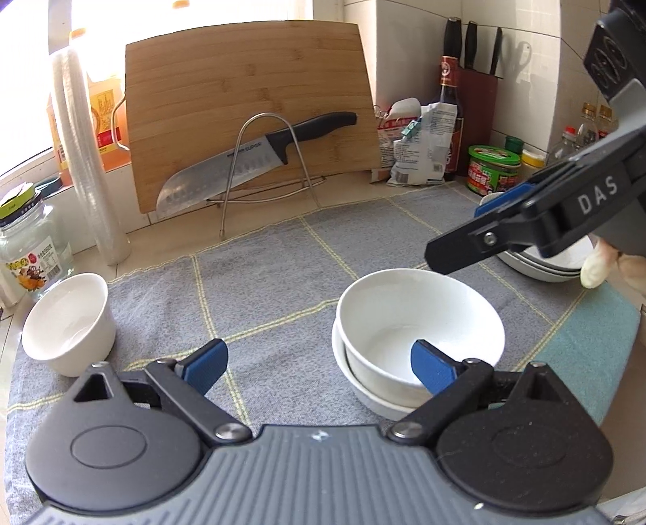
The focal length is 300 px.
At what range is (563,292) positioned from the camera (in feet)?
0.924

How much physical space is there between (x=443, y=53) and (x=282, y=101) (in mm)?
414

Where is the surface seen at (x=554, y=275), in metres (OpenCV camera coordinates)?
(0.261, 0.004, 0.260)

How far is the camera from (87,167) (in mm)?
267

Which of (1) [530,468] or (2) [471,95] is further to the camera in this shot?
(2) [471,95]

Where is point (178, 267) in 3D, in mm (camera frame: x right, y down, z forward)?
(-166, -4, 325)

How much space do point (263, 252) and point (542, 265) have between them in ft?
1.055

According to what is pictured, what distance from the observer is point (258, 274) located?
0.318 metres

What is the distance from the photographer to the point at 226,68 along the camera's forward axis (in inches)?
12.61

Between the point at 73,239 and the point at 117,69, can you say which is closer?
the point at 117,69

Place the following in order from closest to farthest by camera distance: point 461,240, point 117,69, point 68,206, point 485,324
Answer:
point 461,240, point 485,324, point 117,69, point 68,206

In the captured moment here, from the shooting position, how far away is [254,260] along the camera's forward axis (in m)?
0.335

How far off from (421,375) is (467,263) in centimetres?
5.6

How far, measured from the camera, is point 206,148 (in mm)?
342

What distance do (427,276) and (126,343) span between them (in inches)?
10.76

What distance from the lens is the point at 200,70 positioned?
1.012ft

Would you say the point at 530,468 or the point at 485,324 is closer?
the point at 530,468

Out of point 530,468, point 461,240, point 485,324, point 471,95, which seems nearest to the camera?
point 530,468

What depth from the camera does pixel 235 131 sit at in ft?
1.145

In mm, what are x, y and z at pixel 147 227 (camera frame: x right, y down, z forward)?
(-274, -71, 418)

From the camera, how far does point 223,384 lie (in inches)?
8.52

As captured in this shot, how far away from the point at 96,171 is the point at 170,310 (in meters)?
0.204

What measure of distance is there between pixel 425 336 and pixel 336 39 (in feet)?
1.404
